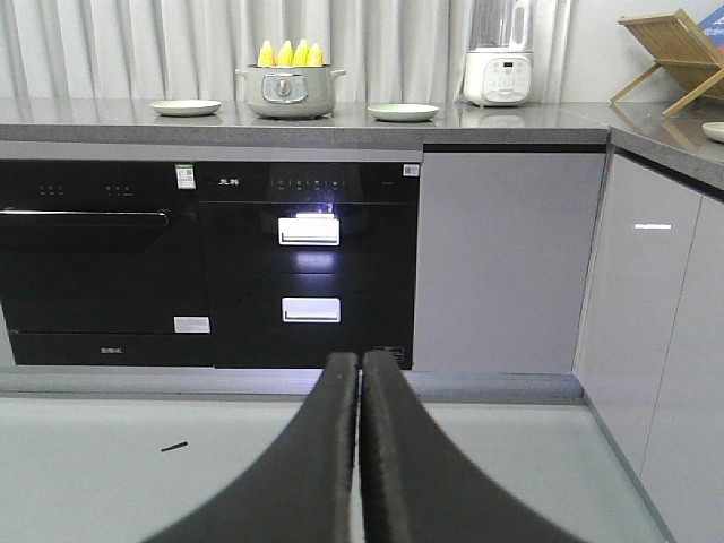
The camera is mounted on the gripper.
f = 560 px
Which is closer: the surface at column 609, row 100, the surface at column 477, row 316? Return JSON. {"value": "surface at column 477, row 316"}
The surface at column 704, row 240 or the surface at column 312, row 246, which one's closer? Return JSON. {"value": "surface at column 704, row 240"}
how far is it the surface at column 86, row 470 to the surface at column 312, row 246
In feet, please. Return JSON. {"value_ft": 2.6}
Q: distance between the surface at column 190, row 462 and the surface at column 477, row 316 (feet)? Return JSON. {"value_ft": 2.8}
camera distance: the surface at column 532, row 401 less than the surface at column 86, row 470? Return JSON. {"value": false}
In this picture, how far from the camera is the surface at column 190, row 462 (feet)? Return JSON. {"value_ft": 4.8}
